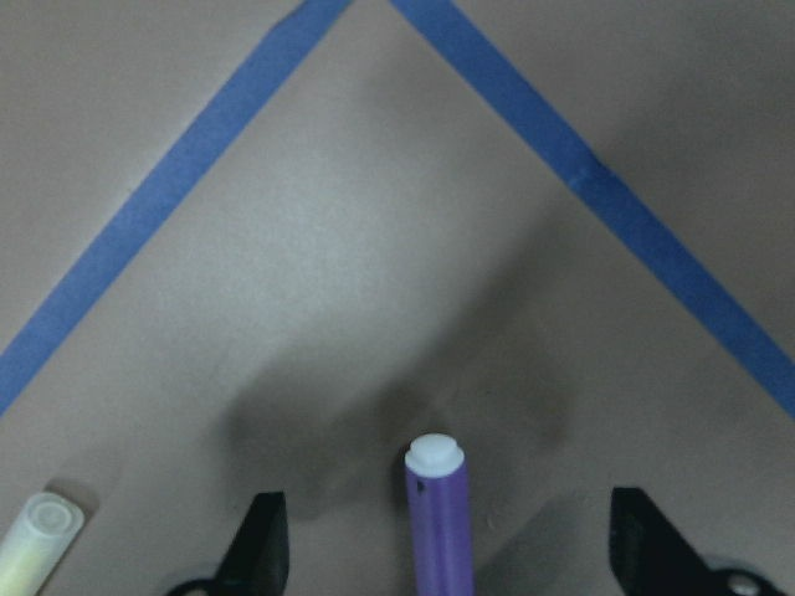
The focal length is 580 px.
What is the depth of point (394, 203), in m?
0.14
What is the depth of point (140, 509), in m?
0.16
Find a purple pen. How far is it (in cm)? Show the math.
Position in the image: (435, 458)
Edge pixels: (411, 517), (468, 513)
Span in pixels = sqrt((468 - 411)**2 + (517 - 513)**2) = 57 px
Real span ~ 1.5 cm
Distance from the camera = focal length * real span / span in pixels = 580 * 1.5 / 57 = 15.3 cm
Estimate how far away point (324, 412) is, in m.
0.15
